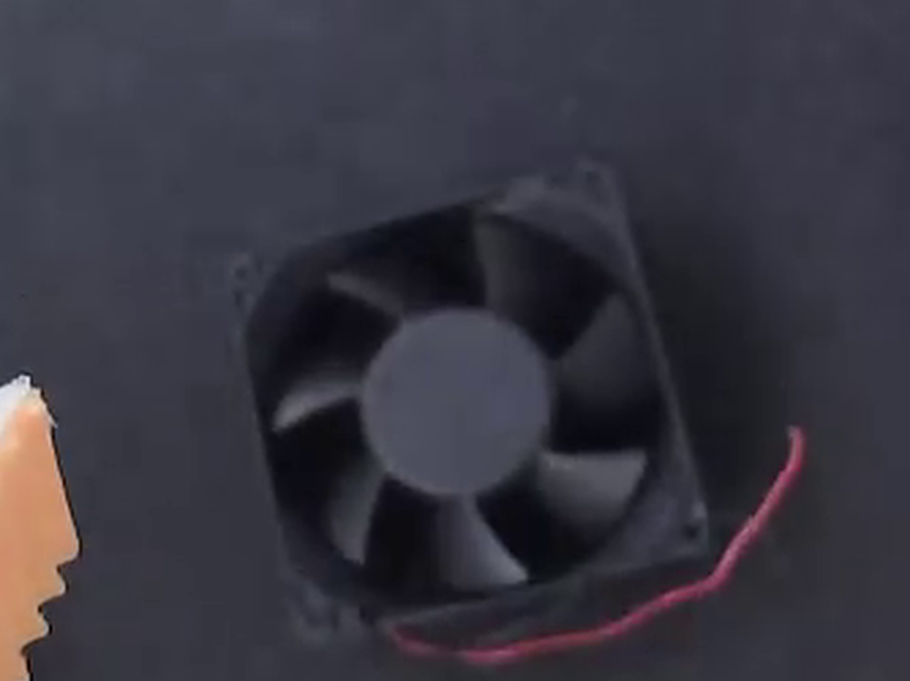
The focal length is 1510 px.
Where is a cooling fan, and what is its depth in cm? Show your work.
Position in the image: (483, 472)
Opposite edges: (274, 478), (665, 368)
Size in the image = sqrt((665 - 274)^2 + (478 - 368)^2) = 406 px
Actual size ≈ 9.0 cm
Depth = focal length * actual size / size in the image = 1510 * 9.0 / 406 = 33.5 cm
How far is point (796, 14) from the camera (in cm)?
38.3
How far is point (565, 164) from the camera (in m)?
0.374
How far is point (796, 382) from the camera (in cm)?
34.9
